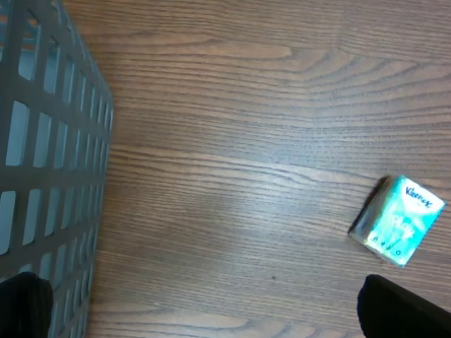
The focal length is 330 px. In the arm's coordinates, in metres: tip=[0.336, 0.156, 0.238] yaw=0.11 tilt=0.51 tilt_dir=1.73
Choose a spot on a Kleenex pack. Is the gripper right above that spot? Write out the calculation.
Kleenex pack: pixel (398, 216)
Spot straight below the gripper: (206, 216)
Offset right in the picture ≈ 0.180 m
Offset up in the picture ≈ 0.004 m
Picture right, in the arm's axes = (cos(yaw), sin(yaw)) = (cos(0.11), sin(0.11)) = (0.994, 0.110)
Picture up, in the arm's axes = (-sin(yaw), cos(yaw)) = (-0.110, 0.994)
Move = offset right * picture right + offset up * picture up = 0.180 * (0.994, 0.110) + 0.004 * (-0.110, 0.994) = (0.178, 0.024) m
New position = tip + move = (0.336, 0.156) + (0.178, 0.024) = (0.514, 0.180) m
Length of the move = sqrt(0.178^2 + 0.024^2) = 0.180 m
Lined up (within 0.02 m)? 0.180 >= 0.02, so no
